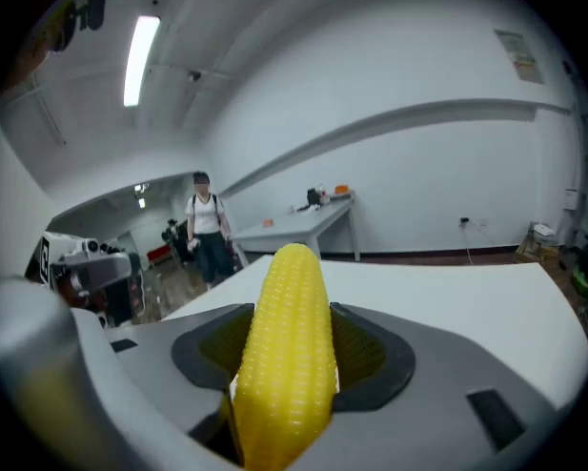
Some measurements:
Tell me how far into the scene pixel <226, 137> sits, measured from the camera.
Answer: Roughly 207 centimetres.
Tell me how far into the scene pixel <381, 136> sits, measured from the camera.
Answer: Roughly 108 centimetres.
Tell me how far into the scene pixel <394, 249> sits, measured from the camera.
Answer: Roughly 144 centimetres.
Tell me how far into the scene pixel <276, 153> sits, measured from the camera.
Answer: Roughly 170 centimetres.
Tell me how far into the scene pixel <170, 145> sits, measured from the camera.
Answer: Roughly 203 centimetres.
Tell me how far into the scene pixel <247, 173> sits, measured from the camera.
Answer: Roughly 212 centimetres.
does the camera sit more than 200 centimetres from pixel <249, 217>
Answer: Yes.
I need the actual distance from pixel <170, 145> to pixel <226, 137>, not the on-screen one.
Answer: Roughly 130 centimetres.
